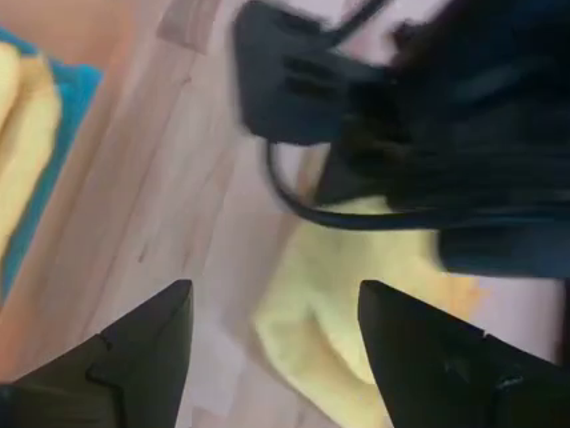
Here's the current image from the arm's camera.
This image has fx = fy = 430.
**Question:** Which is closer to where the photo was taken from, the spot at (404, 375) or the spot at (40, 288)?
**Answer:** spot at (404, 375)

**Question:** depth from camera for the spot at (309, 414)
I need it in cm. Just the number.
**Answer:** 27.4

**Question:** What's the 3D distance the spot at (40, 288) to the spot at (256, 164)? I need it in cm. Just the number.
**Answer:** 16.3

**Question:** which is deeper the spot at (136, 395) or the spot at (530, 32)
**Answer:** spot at (530, 32)

**Question:** i need the depth for the spot at (256, 164)
I need it in cm. Just the number.
**Answer:** 31.0

